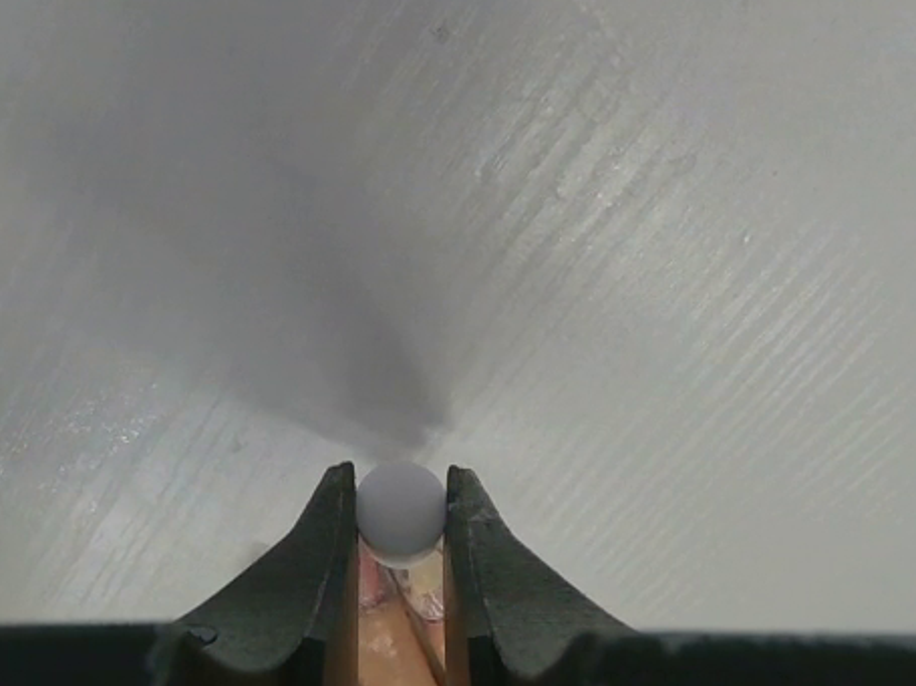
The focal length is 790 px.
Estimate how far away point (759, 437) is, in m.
0.167
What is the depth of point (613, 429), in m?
0.162
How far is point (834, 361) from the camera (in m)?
0.159
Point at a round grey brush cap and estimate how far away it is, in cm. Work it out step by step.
Pixel: (399, 495)
Edges: (400, 463), (400, 566)
Size in pixels = 566 - 463 = 103 px
True size: about 1.8 cm
Distance from the camera = focal length * true size / size in pixels = 790 * 1.8 / 103 = 13.8 cm
